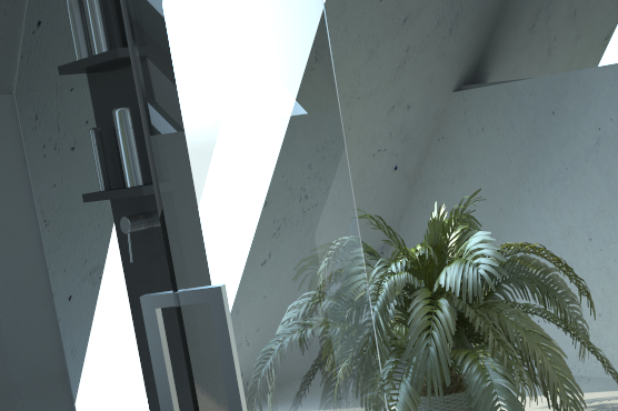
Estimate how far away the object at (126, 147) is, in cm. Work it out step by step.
Opposite edges: (120, 107), (135, 187)
Real size ≈ 17.9 cm
Apparent size = sqrt((135 - 120)^2 + (187 - 107)^2) = 81 px
Focal length ≈ 990 px
Depth = focal length * real size / apparent size = 990 * 17.9 / 81 = 218.8 cm
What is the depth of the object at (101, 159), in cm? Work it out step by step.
Opposite edges: (94, 127), (105, 190)
Real size ≈ 14.8 cm
Apparent size = sqrt((105 - 94)^2 + (190 - 127)^2) = 64 px
Depth = focal length * real size / apparent size = 990 * 14.8 / 64 = 228.9 cm
